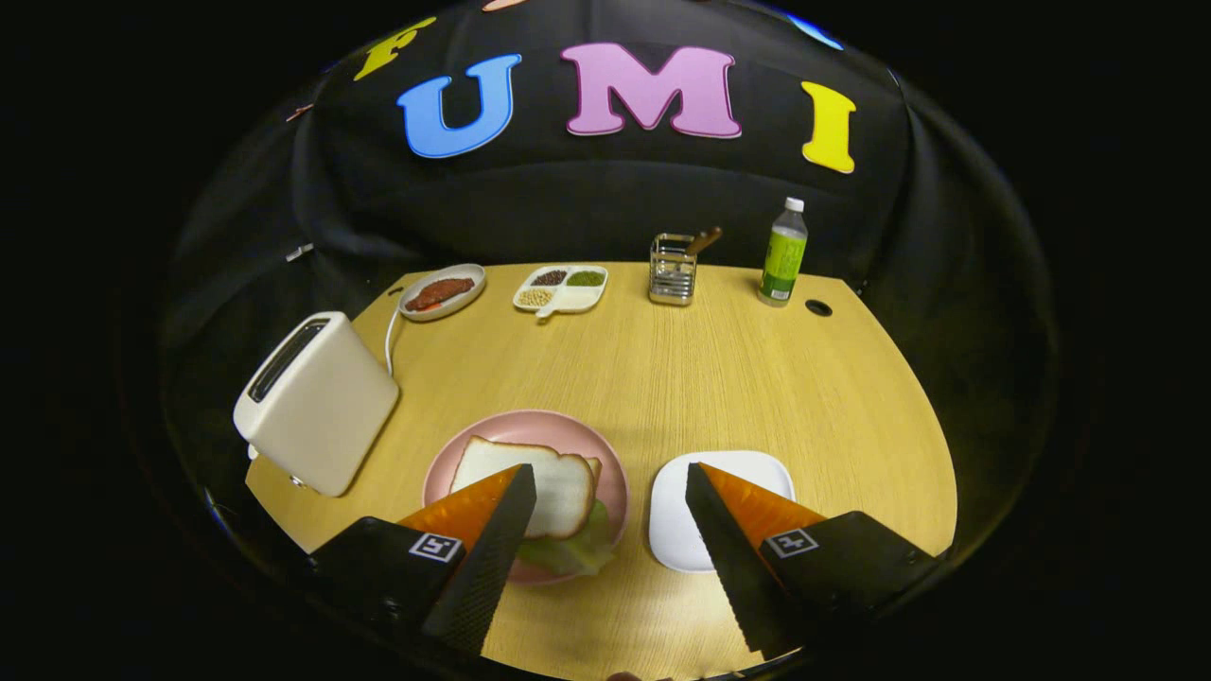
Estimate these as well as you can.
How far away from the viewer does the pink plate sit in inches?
Around 10.0 inches
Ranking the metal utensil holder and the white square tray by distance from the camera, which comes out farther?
The metal utensil holder
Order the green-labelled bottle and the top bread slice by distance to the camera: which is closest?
The top bread slice
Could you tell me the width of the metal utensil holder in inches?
Around 2.9 inches
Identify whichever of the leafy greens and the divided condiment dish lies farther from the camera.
The divided condiment dish
